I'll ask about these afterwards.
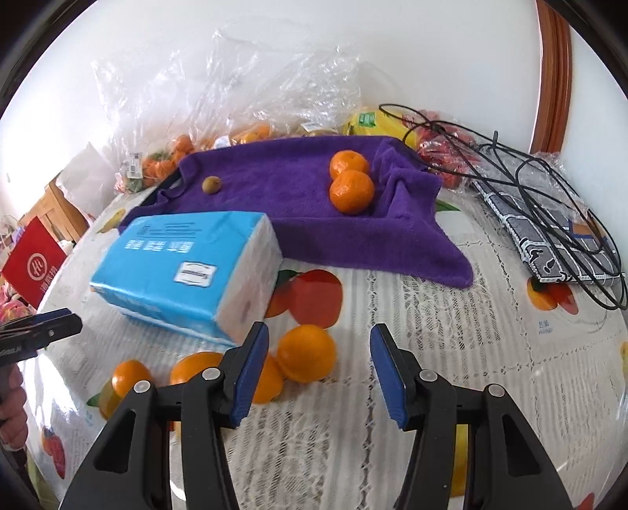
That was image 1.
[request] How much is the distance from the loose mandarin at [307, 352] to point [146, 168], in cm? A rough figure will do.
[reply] 46
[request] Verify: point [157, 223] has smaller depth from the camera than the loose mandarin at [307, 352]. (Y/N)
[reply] N
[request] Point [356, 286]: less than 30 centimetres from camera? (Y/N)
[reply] Y
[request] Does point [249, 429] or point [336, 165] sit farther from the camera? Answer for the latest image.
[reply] point [336, 165]
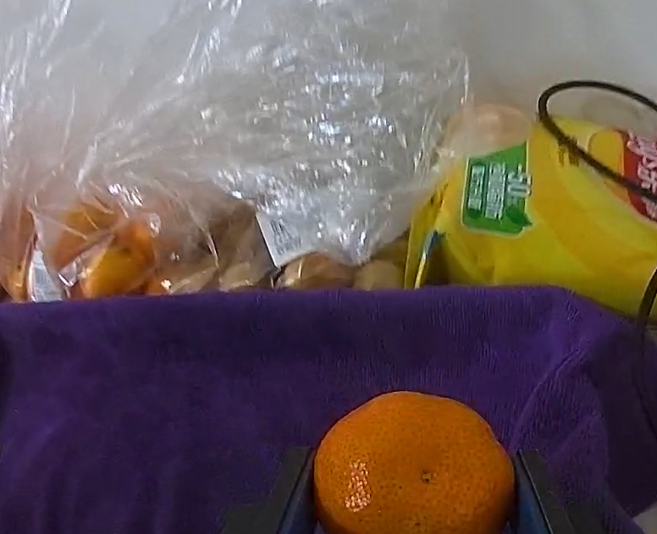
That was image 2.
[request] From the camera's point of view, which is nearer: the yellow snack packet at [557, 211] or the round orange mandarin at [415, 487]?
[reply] round orange mandarin
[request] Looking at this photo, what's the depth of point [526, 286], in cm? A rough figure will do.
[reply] 18
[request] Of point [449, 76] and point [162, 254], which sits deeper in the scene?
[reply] point [162, 254]
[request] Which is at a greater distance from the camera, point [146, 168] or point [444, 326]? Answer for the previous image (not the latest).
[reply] point [146, 168]
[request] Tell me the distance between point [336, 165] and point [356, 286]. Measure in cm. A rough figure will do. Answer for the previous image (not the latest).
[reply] 14
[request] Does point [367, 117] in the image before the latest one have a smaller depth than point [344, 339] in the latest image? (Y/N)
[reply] N
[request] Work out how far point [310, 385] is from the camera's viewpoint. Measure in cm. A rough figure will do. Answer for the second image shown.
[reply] 21
